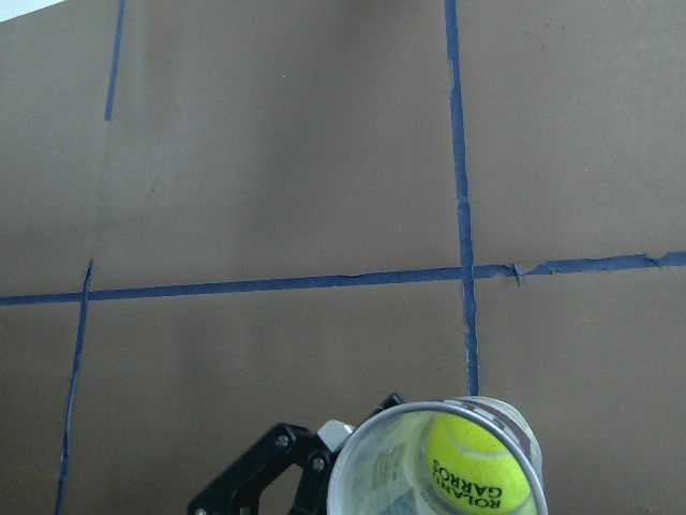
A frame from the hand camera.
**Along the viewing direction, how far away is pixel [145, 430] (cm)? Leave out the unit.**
47

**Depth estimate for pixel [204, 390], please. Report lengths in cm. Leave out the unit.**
46

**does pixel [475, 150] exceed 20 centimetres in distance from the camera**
Yes.

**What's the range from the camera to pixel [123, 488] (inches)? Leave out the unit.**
18

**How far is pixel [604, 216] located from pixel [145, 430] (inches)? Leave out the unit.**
17

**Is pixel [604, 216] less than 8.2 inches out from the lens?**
No.

